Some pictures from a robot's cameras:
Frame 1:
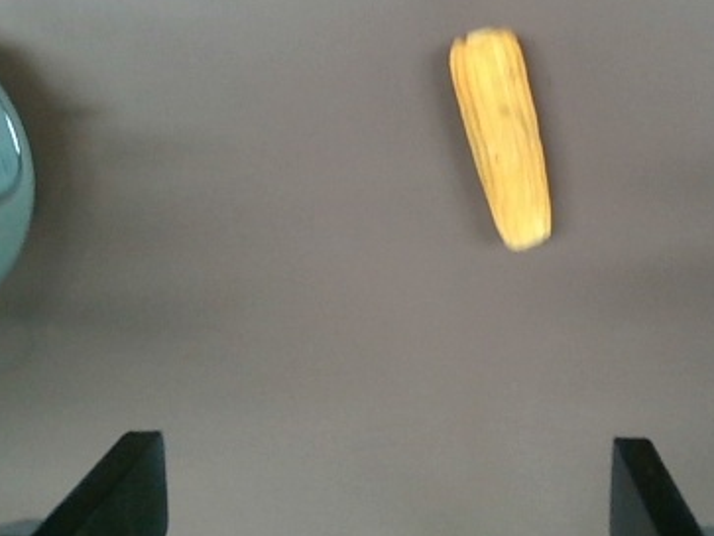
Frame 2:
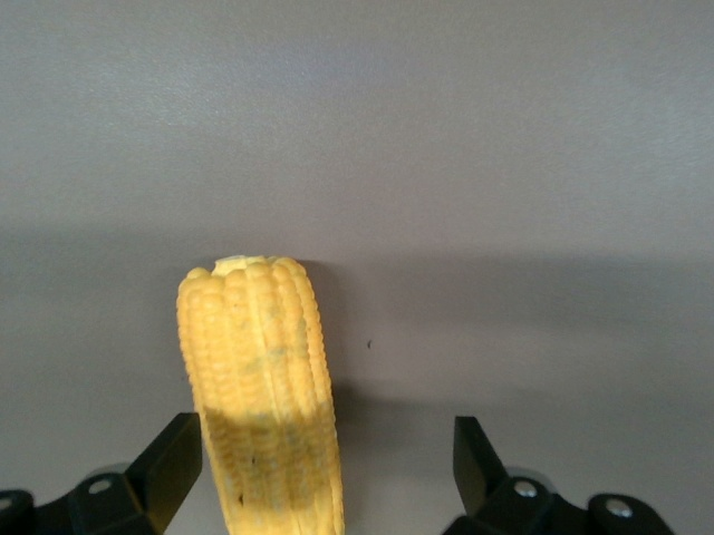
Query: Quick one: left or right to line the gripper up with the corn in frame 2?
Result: Left
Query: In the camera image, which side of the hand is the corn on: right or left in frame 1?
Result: Right
